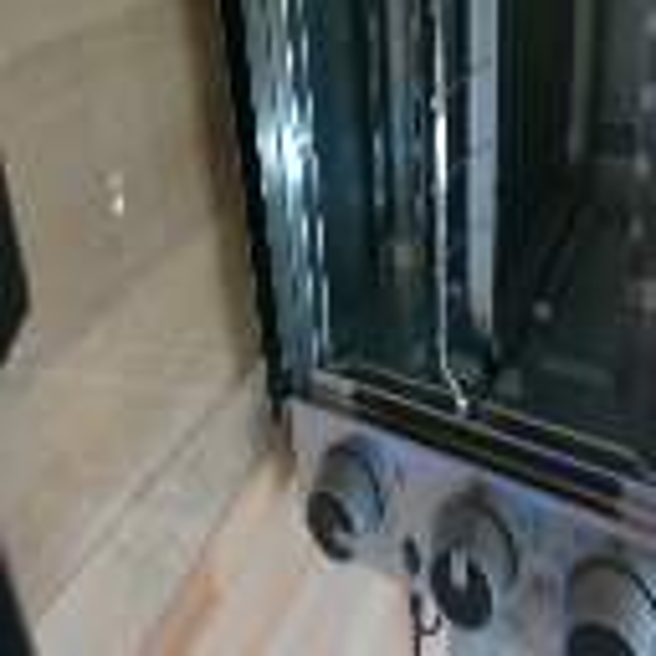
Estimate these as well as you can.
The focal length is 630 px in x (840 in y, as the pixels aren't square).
From where this photo was taken, how far away is the spot at (12, 69)? Measure in millimetres. Estimated at 195 millimeters.
Please give distance of the spot at (417, 176) from the spot at (140, 448). Measure in millimetres. It comes to 187 millimeters.
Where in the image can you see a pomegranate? I can't tell, because I don't see any pomegranate.
